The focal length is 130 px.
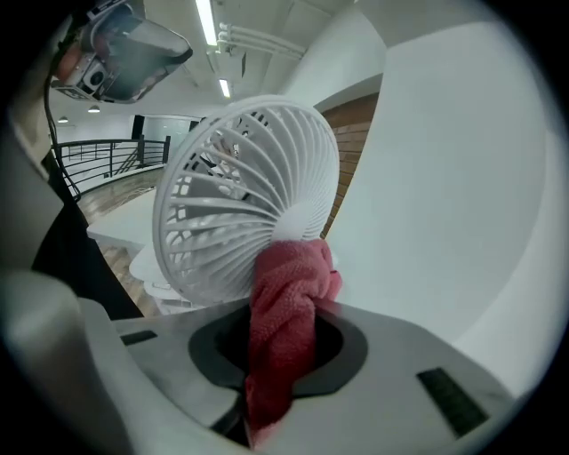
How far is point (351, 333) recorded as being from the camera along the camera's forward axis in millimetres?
47

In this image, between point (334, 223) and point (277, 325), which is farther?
point (334, 223)

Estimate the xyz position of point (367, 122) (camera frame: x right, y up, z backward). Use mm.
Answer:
(409, 510, -484)

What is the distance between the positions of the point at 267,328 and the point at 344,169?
75.1 centimetres

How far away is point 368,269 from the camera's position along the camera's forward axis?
0.874ft

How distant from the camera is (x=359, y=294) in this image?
10.67 inches

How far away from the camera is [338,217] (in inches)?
15.31

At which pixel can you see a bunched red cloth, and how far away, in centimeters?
(285, 311), 6.6 centimeters

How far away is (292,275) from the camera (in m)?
0.080

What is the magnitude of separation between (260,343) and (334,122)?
3.501ft

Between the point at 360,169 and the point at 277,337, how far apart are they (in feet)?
1.336

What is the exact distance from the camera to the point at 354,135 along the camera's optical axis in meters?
0.570

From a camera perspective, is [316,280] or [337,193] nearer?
[316,280]

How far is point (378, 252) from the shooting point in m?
0.252

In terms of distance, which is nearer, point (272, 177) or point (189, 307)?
point (272, 177)

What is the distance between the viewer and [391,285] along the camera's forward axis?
20.8 cm

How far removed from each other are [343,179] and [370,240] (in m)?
0.470

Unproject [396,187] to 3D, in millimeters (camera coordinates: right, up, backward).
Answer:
(239, 85, -228)
